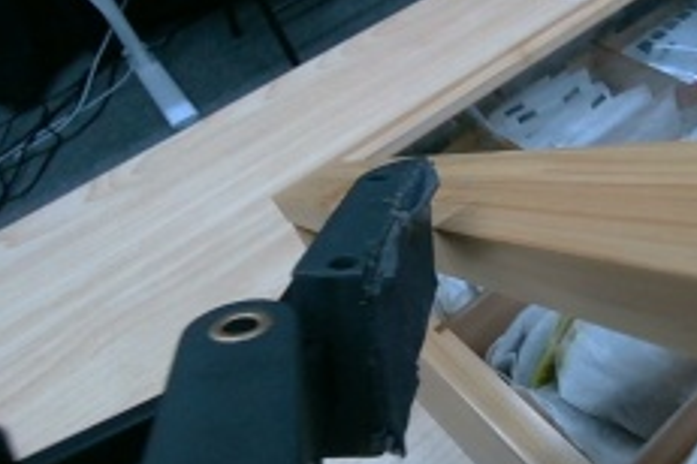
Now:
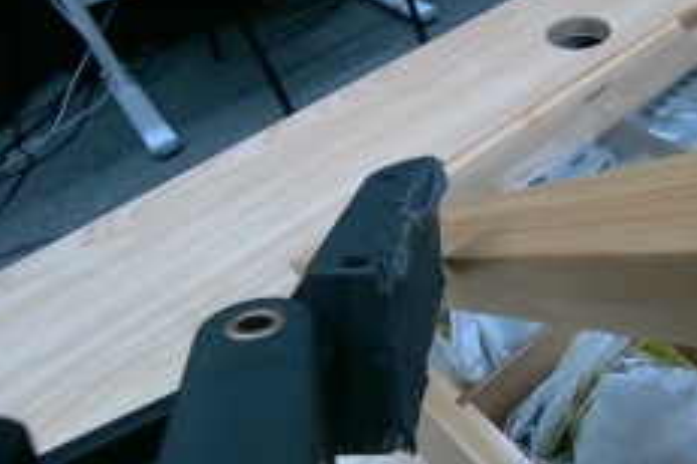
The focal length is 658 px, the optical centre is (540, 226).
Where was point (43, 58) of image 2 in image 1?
[67, 38]
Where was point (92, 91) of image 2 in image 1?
[114, 70]
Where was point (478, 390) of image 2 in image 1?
[458, 317]
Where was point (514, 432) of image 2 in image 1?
[495, 359]
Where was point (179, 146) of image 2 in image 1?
hidden
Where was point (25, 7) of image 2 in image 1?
out of view
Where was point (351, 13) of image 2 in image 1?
out of view
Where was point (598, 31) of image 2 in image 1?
out of view
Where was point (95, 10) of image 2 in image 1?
out of view
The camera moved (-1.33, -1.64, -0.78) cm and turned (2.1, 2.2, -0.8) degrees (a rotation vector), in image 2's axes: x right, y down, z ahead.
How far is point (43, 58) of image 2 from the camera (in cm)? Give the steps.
Same point in image 1: (67, 38)
Lens distortion: small
With the camera's turn undone = (67, 38) rotated by (-2.1, -2.2, 0.8) degrees = (35, 52)
Shift in x = 35 - 43 = -8 px, too small to triangulate
Estimated depth ≈ 179.3 cm
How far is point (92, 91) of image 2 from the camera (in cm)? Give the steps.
Same point in image 1: (114, 70)
Lens distortion: small
With the camera's turn undone = (114, 70) rotated by (-2.1, -2.2, 0.8) degrees = (83, 85)
Shift in x = 83 - 92 = -9 px, too small to triangulate
Estimated depth ≈ 176.3 cm
